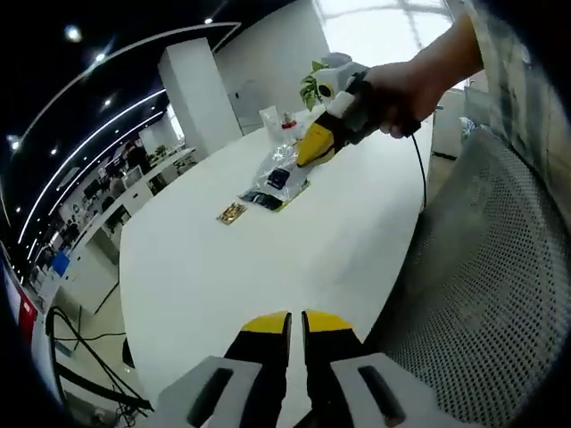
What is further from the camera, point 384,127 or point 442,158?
point 442,158

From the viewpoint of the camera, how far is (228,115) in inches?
98.01

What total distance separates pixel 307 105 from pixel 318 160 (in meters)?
1.200

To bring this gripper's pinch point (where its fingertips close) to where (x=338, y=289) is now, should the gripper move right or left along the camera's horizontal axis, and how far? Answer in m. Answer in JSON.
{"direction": "right", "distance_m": 0.057}

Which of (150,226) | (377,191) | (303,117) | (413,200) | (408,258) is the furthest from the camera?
(303,117)

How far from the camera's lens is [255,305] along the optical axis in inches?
9.10

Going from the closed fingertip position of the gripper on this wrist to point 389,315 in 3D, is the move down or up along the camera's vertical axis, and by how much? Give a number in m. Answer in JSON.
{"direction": "down", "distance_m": 0.051}

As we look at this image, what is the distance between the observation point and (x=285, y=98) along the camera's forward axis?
8.384ft

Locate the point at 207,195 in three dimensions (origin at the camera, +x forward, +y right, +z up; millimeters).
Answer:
(557, -280, 96)

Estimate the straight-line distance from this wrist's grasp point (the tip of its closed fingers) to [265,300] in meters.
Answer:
0.124

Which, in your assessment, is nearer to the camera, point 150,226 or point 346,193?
point 346,193

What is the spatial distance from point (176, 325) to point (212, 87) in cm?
307.1

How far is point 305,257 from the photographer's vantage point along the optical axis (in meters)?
0.270

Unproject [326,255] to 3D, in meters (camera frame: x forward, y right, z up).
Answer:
(0.262, 0.045, -0.042)

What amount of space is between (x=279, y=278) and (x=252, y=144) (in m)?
0.853

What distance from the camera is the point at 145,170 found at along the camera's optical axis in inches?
110.57

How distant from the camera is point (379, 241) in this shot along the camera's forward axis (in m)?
0.252

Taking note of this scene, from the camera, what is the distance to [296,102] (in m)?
2.511

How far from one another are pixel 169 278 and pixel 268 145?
0.676 meters

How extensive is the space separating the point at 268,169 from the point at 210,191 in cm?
45.3

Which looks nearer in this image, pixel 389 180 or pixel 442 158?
pixel 389 180

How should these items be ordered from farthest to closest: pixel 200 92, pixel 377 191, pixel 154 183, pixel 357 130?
pixel 154 183 → pixel 200 92 → pixel 377 191 → pixel 357 130

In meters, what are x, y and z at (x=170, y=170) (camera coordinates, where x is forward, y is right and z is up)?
(3.785, -3.048, 1.349)

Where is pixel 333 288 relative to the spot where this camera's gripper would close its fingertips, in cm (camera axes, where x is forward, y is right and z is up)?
(9.7, 5.1, -2.8)

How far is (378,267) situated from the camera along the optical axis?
0.727ft

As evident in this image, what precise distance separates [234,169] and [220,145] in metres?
2.365

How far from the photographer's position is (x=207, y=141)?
237.9 cm
